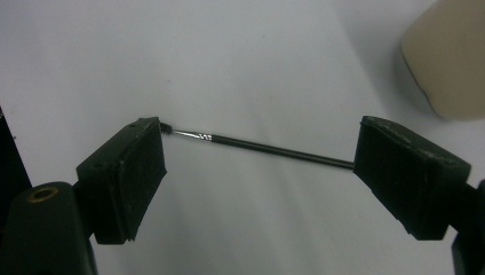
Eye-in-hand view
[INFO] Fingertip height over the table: 7.2 centimetres
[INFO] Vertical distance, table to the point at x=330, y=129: 0.0 centimetres
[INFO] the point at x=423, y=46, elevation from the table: 2.5 centimetres
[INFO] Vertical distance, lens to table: 18.4 centimetres
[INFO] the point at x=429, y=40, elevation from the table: 3.1 centimetres
